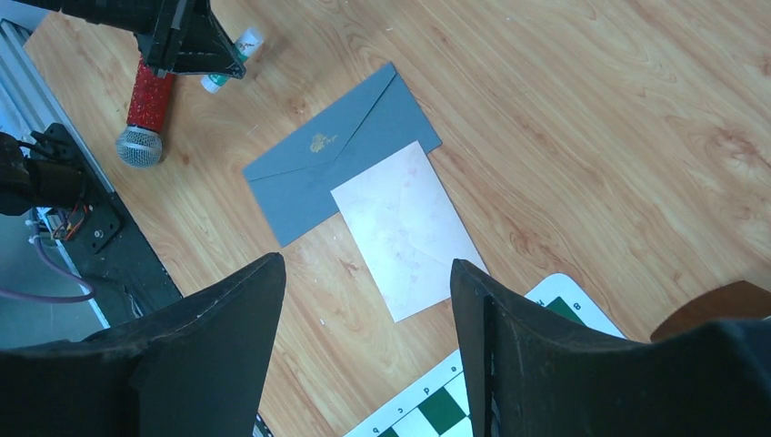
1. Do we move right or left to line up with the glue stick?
left
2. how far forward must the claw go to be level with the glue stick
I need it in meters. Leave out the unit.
0.308
